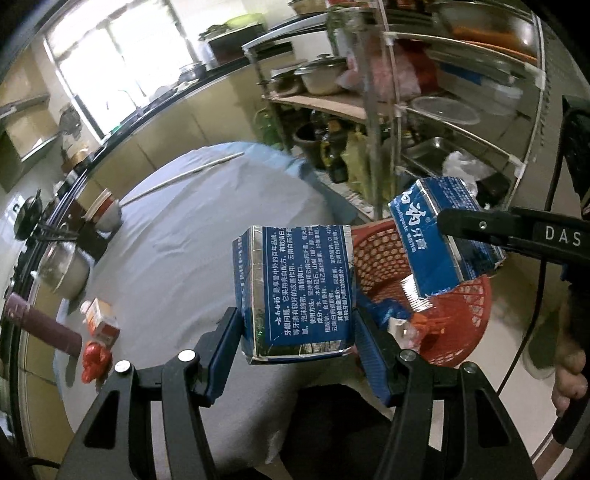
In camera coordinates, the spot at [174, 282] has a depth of 32.8 cm.
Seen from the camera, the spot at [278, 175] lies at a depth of 38.8 cm.
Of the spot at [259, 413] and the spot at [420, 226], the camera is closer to the spot at [420, 226].
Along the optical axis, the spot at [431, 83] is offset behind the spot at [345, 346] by 38.0 cm.
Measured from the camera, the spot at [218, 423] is 18.1 cm away.
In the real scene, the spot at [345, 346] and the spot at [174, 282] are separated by 31.6 cm, point to point.
